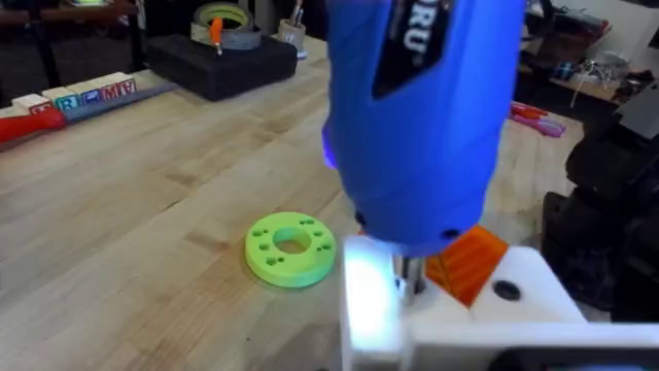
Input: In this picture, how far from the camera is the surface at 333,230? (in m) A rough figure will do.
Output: Around 0.42 metres
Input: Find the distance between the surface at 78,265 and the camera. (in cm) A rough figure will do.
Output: Around 33 centimetres
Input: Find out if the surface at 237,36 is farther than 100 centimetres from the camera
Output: No
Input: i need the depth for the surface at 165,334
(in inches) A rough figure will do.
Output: Around 12 inches
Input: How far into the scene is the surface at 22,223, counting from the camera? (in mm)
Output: Around 360 millimetres
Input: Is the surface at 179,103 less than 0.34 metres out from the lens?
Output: No
